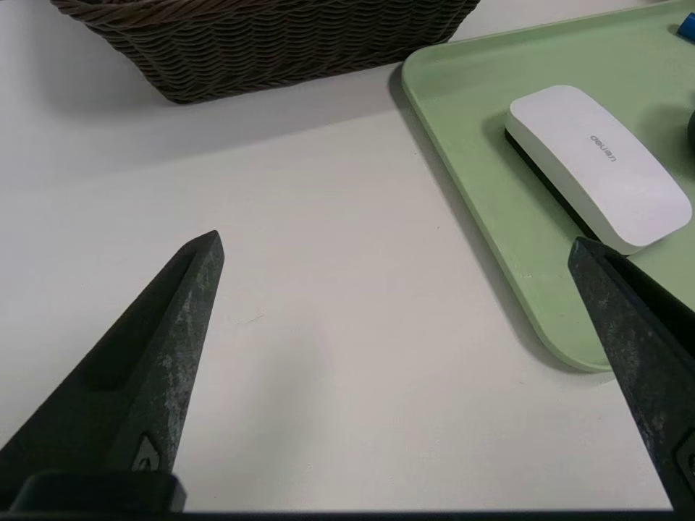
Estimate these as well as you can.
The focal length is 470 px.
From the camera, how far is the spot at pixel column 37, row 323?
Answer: 0.262 meters
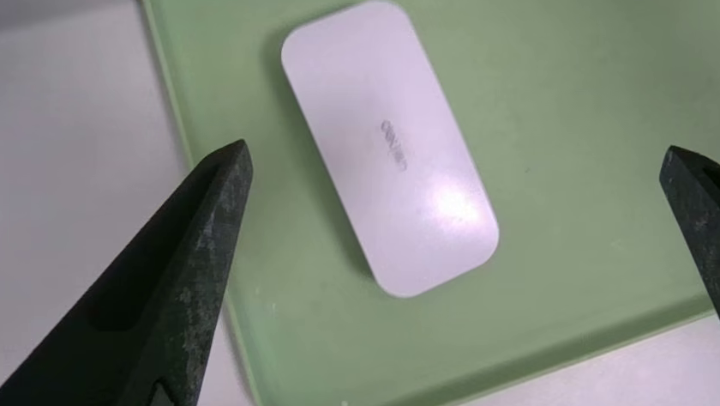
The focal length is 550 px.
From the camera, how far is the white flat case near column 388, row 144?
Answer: 0.239 meters
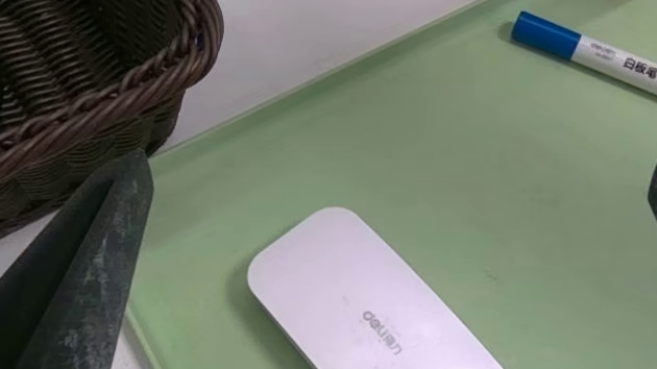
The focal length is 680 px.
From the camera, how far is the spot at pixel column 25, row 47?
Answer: 0.385 meters
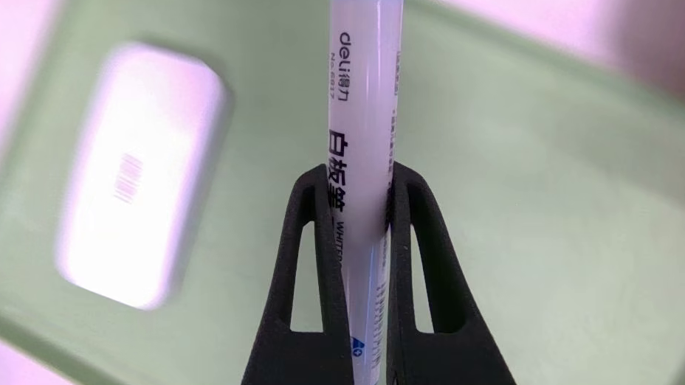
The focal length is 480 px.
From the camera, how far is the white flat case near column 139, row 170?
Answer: 0.232 meters
